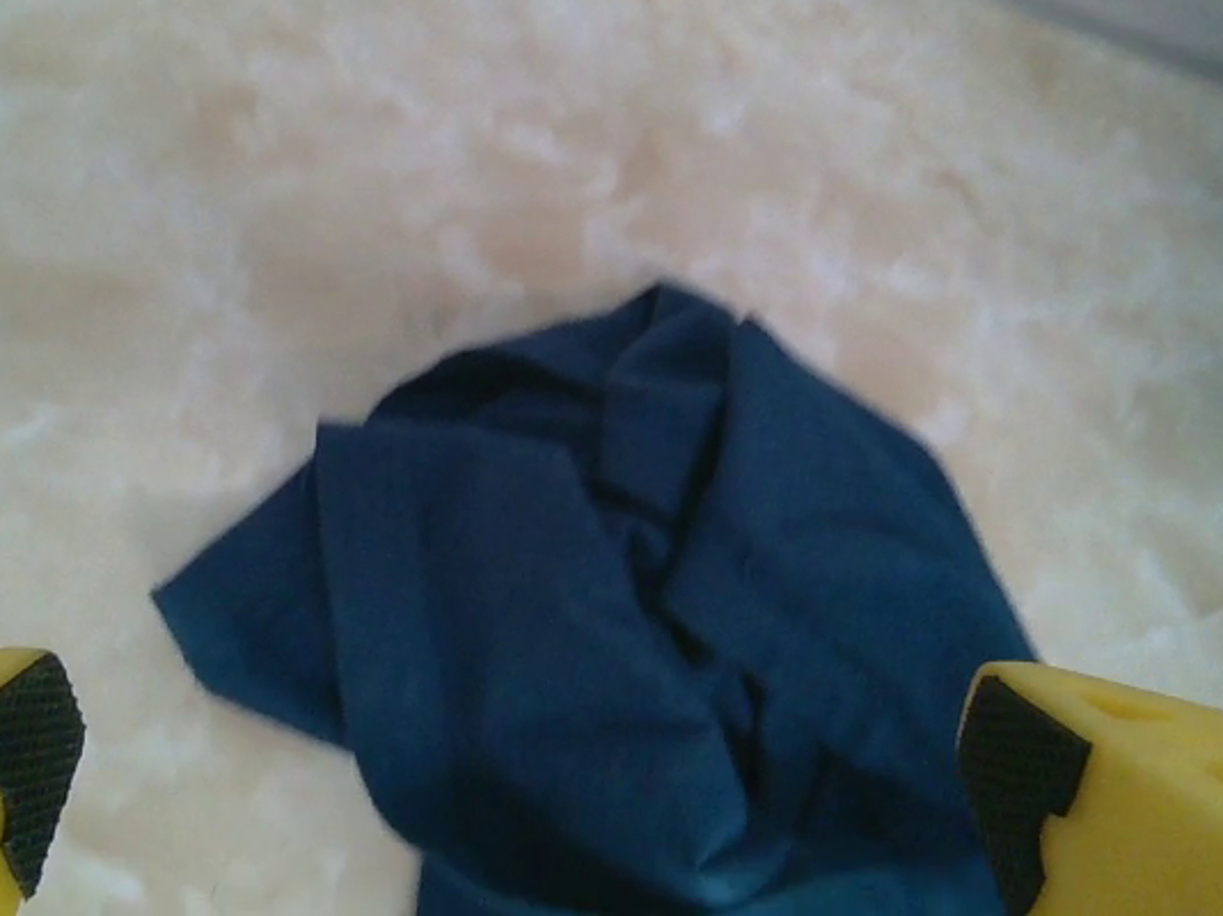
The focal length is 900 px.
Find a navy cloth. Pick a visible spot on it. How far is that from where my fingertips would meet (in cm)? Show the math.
Where the fingertips would meet: at (517, 702), depth ≈ 9.4 cm
Navy cloth: at (640, 617), depth ≈ 20.4 cm
Ahead = object depth - fingertip depth = 20.4 - 9.4 = 11.0 cm
Right of the fingertips ≈ 2.9 cm
Down from the fingertips ≈ 2.1 cm
Total distance = sqrt(ahead^2 + right^2 + down^2) = sqrt(11.0^2 + 2.9^2 + 2.1^2) = 11.6 cm
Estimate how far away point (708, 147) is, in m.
0.335
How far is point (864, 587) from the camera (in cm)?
22.2
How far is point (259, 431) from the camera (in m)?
0.257
